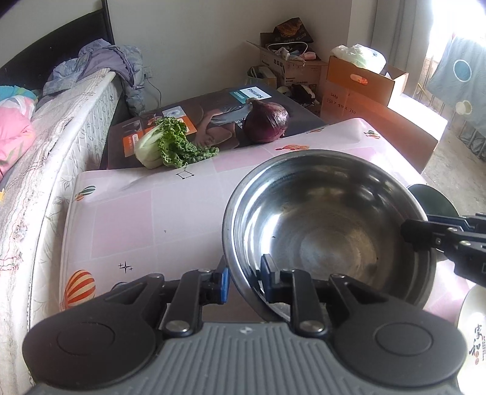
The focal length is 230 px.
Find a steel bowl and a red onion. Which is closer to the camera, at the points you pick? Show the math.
Steel bowl: pixel (324, 213), depth ≈ 18.8 cm
Red onion: pixel (267, 119), depth ≈ 42.7 cm
Depths: 18.8 < 42.7
Closer: steel bowl
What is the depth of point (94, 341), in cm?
4.5
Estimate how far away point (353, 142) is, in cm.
40.3
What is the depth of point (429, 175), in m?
1.054
